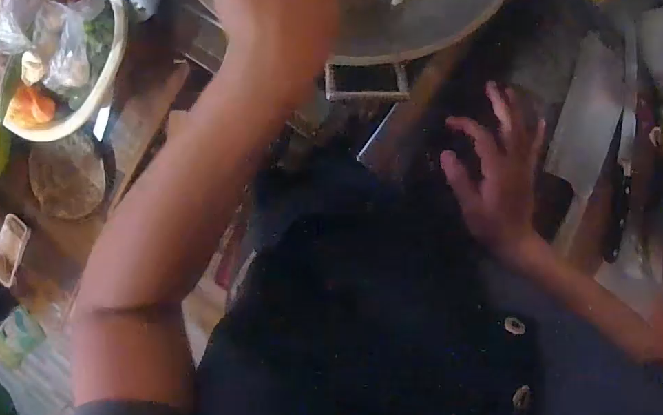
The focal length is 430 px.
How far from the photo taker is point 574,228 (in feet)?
1.421

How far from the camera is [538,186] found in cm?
42.2

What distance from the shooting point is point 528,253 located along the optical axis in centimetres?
39.3

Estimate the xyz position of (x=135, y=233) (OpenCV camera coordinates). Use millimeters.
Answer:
(-127, 18, 256)

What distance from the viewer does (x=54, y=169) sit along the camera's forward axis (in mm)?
650

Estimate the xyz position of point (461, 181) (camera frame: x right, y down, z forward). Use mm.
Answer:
(129, -24, 404)

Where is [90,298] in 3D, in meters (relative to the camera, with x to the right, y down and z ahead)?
(-0.167, 0.067, 0.260)

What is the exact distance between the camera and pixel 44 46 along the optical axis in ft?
1.598

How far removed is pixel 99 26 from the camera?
54.9cm

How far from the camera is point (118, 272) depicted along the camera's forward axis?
259 millimetres

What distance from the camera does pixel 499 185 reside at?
1.297ft

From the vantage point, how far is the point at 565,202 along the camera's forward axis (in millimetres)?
429
